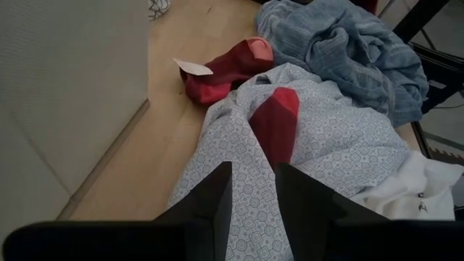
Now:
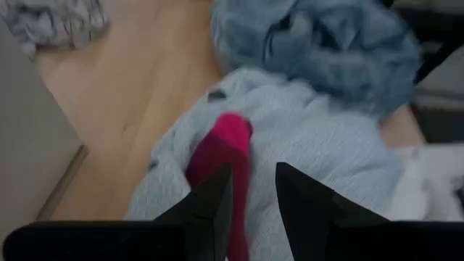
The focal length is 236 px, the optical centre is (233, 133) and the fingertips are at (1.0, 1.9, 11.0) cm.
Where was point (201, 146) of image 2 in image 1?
[262, 105]
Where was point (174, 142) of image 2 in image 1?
[237, 100]
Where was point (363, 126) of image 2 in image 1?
[383, 118]
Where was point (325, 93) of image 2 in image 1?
[348, 97]
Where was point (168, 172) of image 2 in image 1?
[239, 118]
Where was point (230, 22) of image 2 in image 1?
[281, 25]
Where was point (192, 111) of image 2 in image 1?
[245, 86]
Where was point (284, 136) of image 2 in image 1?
[322, 114]
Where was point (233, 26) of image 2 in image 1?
[282, 29]
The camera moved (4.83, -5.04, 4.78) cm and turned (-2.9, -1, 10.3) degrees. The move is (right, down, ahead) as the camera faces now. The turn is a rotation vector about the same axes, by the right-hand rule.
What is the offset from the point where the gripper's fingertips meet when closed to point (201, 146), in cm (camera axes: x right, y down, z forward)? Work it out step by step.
In image 1: (262, 105)
Lens distortion: small
With the camera's turn undone = (262, 105) rotated by (2.9, 1, -10.3) degrees = (260, 88)
Disparity in x = 260 - 201 = 59 px
Pixels from centre = 260 - 233 = 27 px
Depth = (focal length * move right - pixels from centre * move ahead) / disparity = (236 * 4.83 - 27 * 4.78) / 59 = (1139.88 - 129.06) / 59 = 1010.82 / 59 = 17.1 cm
Right of the camera = (x - centre x) * depth / focal length = (201 - 233) * 17.1 / 236 = -2.3 cm
Down from the camera = (y - centre y) * depth / focal length = (146 - 133) * 17.1 / 236 = 0.9 cm
Offset = (right, down, depth) - fingertips = (-2.3, 0.9, 17.1) - (1.0, 1.9, 11.0) = (-3.3, -1.0, 6.1) cm
Between the fingers? no
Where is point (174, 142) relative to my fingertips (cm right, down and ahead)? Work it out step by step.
In image 1: (237, 100)
Lens distortion: small
With the camera's turn undone = (237, 100) rotated by (2.9, 1, -10.3) degrees = (234, 87)
Disparity in x = 234 - 174 = 60 px
Pixels from centre = 234 - 233 = 1 px
Depth = (focal length * move right - pixels from centre * move ahead) / disparity = (236 * 4.83 - 1 * 4.78) / 60 = (1139.88 - 4.78) / 60 = 1135.1 / 60 = 18.9 cm
Right of the camera = (x - centre x) * depth / focal length = (174 - 233) * 18.9 / 236 = -4.7 cm
Down from the camera = (y - centre y) * depth / focal length = (142 - 133) * 18.9 / 236 = 0.7 cm
Offset = (right, down, depth) - fingertips = (-4.7, 0.7, 18.9) - (1.0, 1.9, 11.0) = (-5.7, -1.2, 7.9) cm
Between the fingers? no
